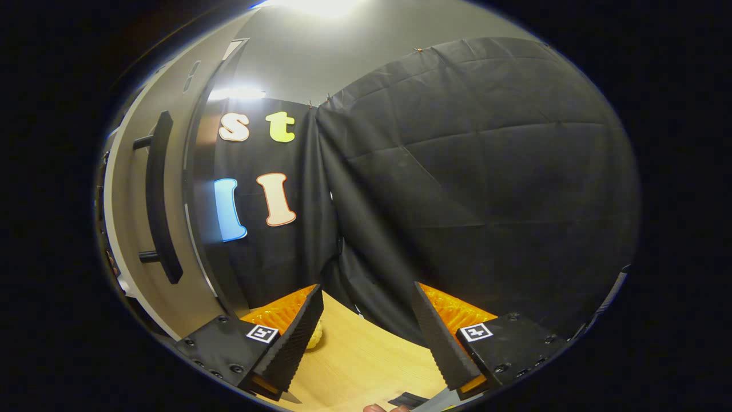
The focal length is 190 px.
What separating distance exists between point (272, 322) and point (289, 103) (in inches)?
55.65

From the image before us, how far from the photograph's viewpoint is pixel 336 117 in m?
0.972

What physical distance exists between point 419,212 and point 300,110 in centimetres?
113.6

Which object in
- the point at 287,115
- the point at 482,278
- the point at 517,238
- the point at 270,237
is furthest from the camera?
the point at 287,115

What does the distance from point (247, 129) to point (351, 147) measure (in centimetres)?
61.3

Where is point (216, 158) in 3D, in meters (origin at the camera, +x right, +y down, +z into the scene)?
(-0.705, -0.275, 0.593)

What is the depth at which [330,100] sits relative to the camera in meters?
1.026

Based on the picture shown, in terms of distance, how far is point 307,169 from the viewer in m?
1.014

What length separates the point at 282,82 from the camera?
128.4 cm

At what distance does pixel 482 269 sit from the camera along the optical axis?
0.528 m

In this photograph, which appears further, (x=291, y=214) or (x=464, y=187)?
(x=291, y=214)

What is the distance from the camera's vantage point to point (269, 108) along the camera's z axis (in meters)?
0.876

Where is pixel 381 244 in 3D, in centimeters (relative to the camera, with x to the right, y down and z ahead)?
(6.8, 18.3, 84.7)

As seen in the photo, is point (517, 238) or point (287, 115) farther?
point (287, 115)

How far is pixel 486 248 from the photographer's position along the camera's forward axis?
1.694 ft

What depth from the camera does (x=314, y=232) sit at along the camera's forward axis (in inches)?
38.86

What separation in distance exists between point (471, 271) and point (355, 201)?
66.0cm

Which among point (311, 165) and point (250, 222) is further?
point (311, 165)

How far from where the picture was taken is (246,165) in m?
0.732

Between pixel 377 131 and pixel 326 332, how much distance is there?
974 millimetres

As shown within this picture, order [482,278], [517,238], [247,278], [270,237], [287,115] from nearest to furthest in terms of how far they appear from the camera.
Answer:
[517,238] → [482,278] → [247,278] → [270,237] → [287,115]

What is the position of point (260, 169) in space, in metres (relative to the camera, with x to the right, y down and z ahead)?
(-0.547, -0.234, 0.791)

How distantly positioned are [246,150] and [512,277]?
1.323 meters
